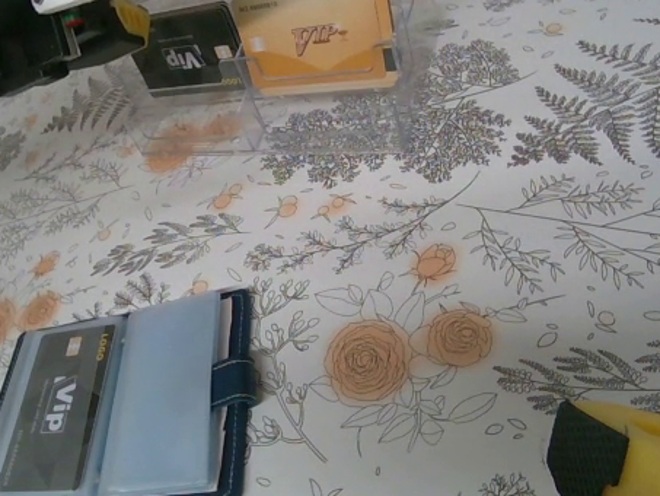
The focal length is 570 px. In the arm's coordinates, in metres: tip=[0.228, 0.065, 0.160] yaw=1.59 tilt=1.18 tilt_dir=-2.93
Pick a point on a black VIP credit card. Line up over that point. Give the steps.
Black VIP credit card: at (50, 442)
Where the gripper would land: below the picture
Offset right in the picture: about -0.185 m
Offset up in the picture: about 0.066 m
Picture right, in the arm's axes = (cos(yaw), sin(yaw)) = (cos(1.59), sin(1.59)) = (-0.019, 1.000)
Picture up, in the arm's axes = (-sin(yaw), cos(yaw)) = (-1.000, -0.019)
Move = offset right * picture right + offset up * picture up = -0.185 * (-0.019, 1.000) + 0.066 * (-1.000, -0.019) = (-0.062, -0.186) m
Goal = tip + move = (0.228, 0.065) + (-0.062, -0.186) = (0.166, -0.121) m
Distance to move = sqrt((-0.062)^2 + (-0.186)^2) = 0.196 m
Already lined up (within 0.02 m)? 0.196 >= 0.02, so no
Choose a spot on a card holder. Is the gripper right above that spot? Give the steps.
Card holder: at (230, 375)
Where the gripper would land: below the picture
Offset right in the picture: about -0.080 m
Offset up in the picture: about 0.080 m
Picture right, in the arm's axes = (cos(yaw), sin(yaw)) = (cos(1.59), sin(1.59)) = (-0.019, 1.000)
Picture up, in the arm's axes = (-sin(yaw), cos(yaw)) = (-1.000, -0.019)
Move = offset right * picture right + offset up * picture up = -0.080 * (-0.019, 1.000) + 0.080 * (-1.000, -0.019) = (-0.078, -0.082) m
Goal = tip + move = (0.228, 0.065) + (-0.078, -0.082) = (0.150, -0.017) m
Distance to move = sqrt((-0.078)^2 + (-0.082)^2) = 0.113 m
Lined up (within 0.02 m)? 0.113 >= 0.02, so no
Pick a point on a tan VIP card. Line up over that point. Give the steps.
Tan VIP card: at (318, 37)
Where the gripper would land: below the picture
Offset right in the picture: about -0.007 m
Offset up in the picture: about 0.240 m
Picture right, in the arm's axes = (cos(yaw), sin(yaw)) = (cos(1.59), sin(1.59)) = (-0.019, 1.000)
Picture up, in the arm's axes = (-sin(yaw), cos(yaw)) = (-1.000, -0.019)
Move = offset right * picture right + offset up * picture up = -0.007 * (-0.019, 1.000) + 0.240 * (-1.000, -0.019) = (-0.240, -0.012) m
Goal = tip + move = (0.228, 0.065) + (-0.240, -0.012) = (-0.012, 0.053) m
Distance to move = sqrt((-0.240)^2 + (-0.012)^2) = 0.240 m
Already lined up (within 0.02 m)? 0.240 >= 0.02, so no
